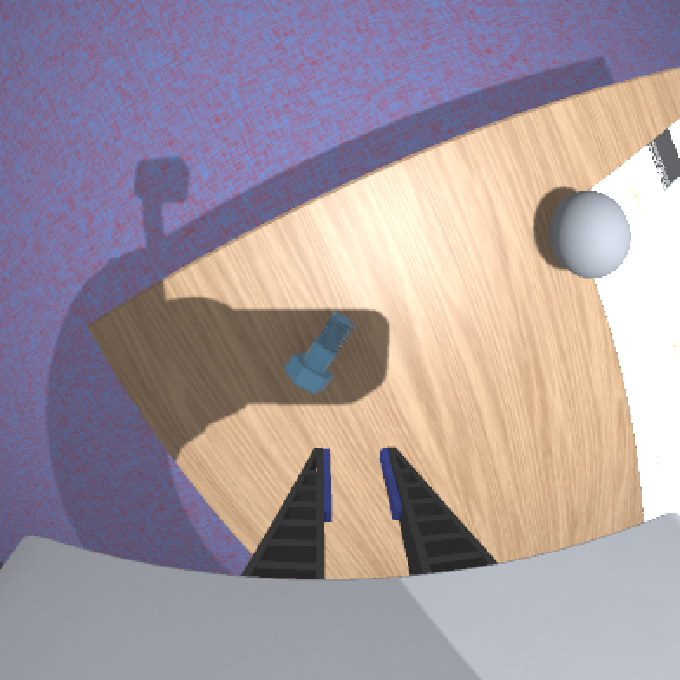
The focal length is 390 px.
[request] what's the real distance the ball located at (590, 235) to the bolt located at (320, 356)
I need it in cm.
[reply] 18
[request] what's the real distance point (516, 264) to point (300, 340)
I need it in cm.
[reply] 15
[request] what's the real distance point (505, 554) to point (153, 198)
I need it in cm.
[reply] 93
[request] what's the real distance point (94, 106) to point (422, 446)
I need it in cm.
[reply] 100
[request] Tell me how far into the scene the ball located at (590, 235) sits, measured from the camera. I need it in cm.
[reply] 19
